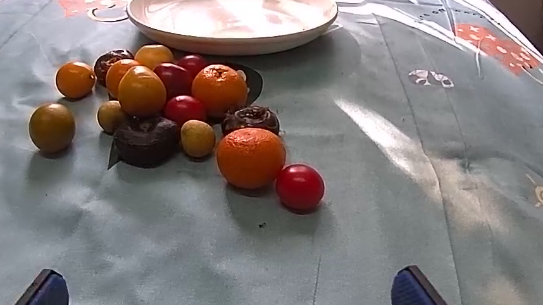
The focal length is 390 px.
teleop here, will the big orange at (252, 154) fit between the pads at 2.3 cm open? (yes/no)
no

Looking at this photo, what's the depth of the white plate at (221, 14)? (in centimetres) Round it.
47 cm

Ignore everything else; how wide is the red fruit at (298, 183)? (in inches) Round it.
1 in

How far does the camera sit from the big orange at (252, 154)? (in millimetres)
241 mm

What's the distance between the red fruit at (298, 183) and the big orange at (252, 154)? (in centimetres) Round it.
3 cm

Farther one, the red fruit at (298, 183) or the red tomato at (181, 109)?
the red tomato

